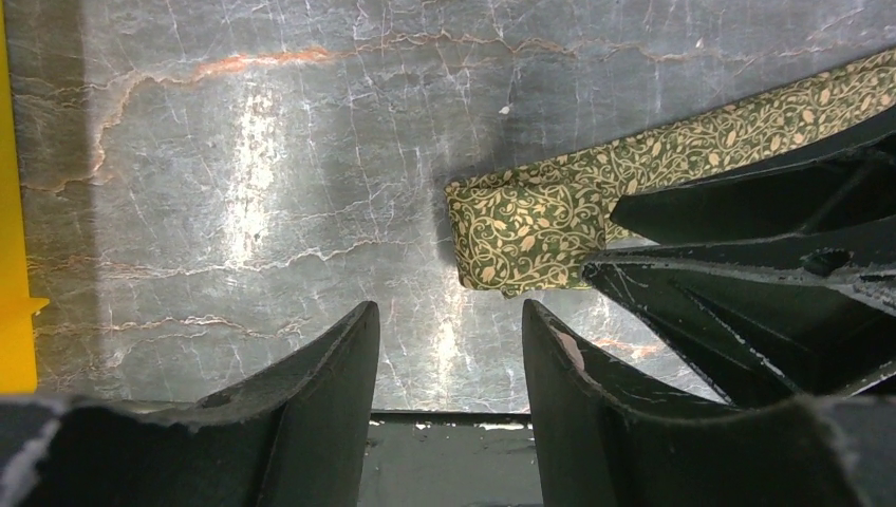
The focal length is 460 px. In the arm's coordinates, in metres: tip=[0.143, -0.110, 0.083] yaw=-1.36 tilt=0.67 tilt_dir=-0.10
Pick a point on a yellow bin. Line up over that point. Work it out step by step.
Yellow bin: pixel (20, 305)
Going straight down, the gripper lands at: (413, 256)
Gap right in the picture ≈ -0.156 m
Gap up in the picture ≈ -0.006 m
Picture right, in the arm's axes = (cos(yaw), sin(yaw)) = (cos(-1.36), sin(-1.36)) = (0.209, -0.978)
Picture up, in the arm's axes = (-sin(yaw), cos(yaw)) = (0.978, 0.209)
Move = gap right × picture right + gap up × picture up = -0.156 × (0.209, -0.978) + (-0.006) × (0.978, 0.209) = (-0.038, 0.151) m
Target = tip + move = (0.143, -0.110) + (-0.038, 0.151) = (0.105, 0.041) m
Distance to move = √((-0.038)² + 0.151²) = 0.156 m
Lined up before moving (within 0.02 m)? 0.156 ≥ 0.02, so no
